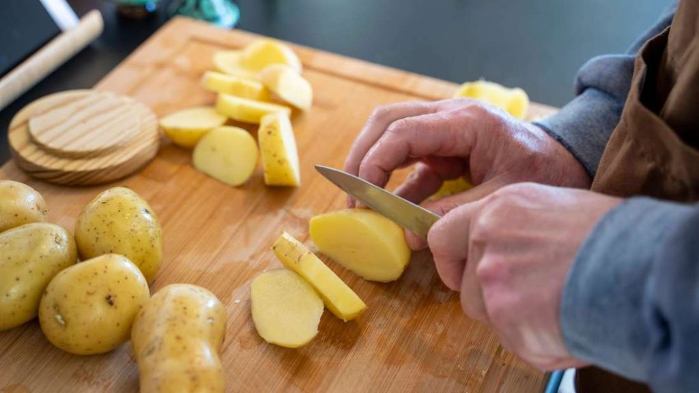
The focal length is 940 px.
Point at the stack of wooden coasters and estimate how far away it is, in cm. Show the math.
Position in the image: (83, 136)
Edge pixels: (9, 140), (158, 134)
Size in pixels = √((158 - 9)² + (140 - 134)²) = 149 px
Real size ≈ 10.6 cm
Depth = focal length × real size / size in pixels = 940 × 10.6 / 149 = 66.9 cm
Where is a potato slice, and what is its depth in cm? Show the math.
Position in the image: (362, 243)
Edge pixels: (310, 220), (407, 262)
Size in pixels = √((407 - 310)² + (262 - 220)²) = 106 px
Real size ≈ 6.6 cm
Depth = focal length × real size / size in pixels = 940 × 6.6 / 106 = 58.5 cm
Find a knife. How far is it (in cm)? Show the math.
Position in the image: (382, 201)
Edge pixels: (315, 166), (430, 226)
Size in pixels = √((430 - 315)² + (226 - 166)²) = 130 px
Real size ≈ 7.9 cm
Depth = focal length × real size / size in pixels = 940 × 7.9 / 130 = 57.1 cm
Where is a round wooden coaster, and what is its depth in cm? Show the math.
Position in the image: (82, 166)
Edge pixels: (9, 143), (157, 149)
Size in pixels = √((157 - 9)² + (149 - 143)²) = 148 px
Real size ≈ 10.3 cm
Depth = focal length × real size / size in pixels = 940 × 10.3 / 148 = 65.4 cm
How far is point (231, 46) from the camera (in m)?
0.773
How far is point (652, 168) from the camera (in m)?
0.463
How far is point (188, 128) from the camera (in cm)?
67.2
